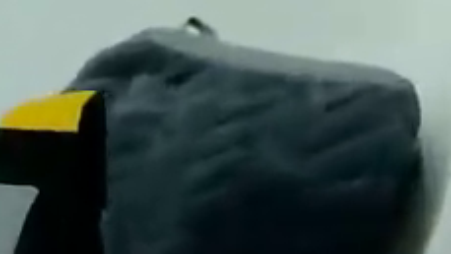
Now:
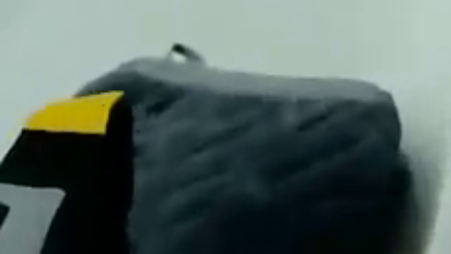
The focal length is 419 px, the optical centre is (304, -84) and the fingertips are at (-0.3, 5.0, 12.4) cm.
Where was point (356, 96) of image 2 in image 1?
[381, 81]
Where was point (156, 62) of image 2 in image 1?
[171, 33]
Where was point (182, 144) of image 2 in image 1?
[203, 116]
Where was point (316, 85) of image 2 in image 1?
[338, 68]
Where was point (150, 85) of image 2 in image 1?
[170, 56]
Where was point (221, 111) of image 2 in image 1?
[244, 86]
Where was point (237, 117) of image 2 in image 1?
[260, 93]
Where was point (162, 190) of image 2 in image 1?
[183, 159]
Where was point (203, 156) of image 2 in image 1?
[228, 129]
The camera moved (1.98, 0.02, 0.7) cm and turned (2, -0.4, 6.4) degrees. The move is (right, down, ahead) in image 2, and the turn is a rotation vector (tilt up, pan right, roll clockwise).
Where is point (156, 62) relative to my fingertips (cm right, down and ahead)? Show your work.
Same point in image 1: (171, 33)
Lens distortion: too large to triangulate
Depth ~ 22.6 cm
Right of the camera ~ -8.8 cm
Down from the camera ~ 8.6 cm
From the fingertips = (right, down, depth) - fingertips = (-8.8, 8.6, 22.6) - (-0.3, 5.0, 12.4) = (-8.5, 3.6, 10.2) cm
Is that point where the fingertips would close? no
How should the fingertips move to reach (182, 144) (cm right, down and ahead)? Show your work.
Same point in image 1: (203, 116)
Lens distortion: too large to triangulate
Depth ~ 15.8 cm
Right of the camera ~ -5.4 cm
Down from the camera ~ 9.9 cm
From the fingertips = (right, down, depth) - fingertips = (-5.4, 9.9, 15.8) - (-0.3, 5.0, 12.4) = (-5.1, 4.9, 3.4) cm
Is that point where the fingertips would close? no
